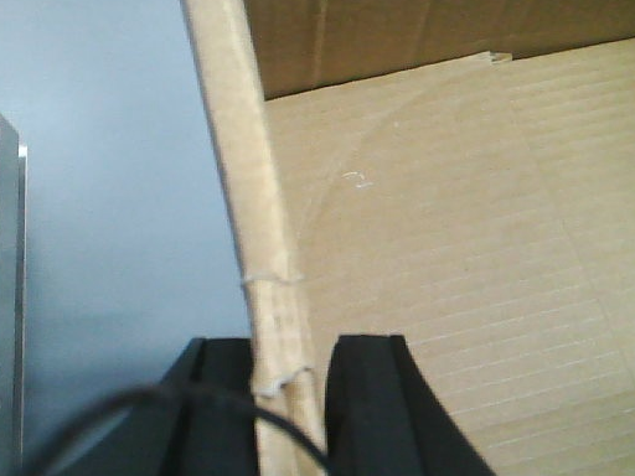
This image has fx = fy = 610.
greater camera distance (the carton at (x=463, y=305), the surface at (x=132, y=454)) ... The carton at (x=463, y=305).
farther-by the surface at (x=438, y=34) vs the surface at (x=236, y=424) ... 218 millimeters.
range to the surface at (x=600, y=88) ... 350 millimeters.
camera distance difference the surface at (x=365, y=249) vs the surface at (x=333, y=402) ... 209 millimeters.
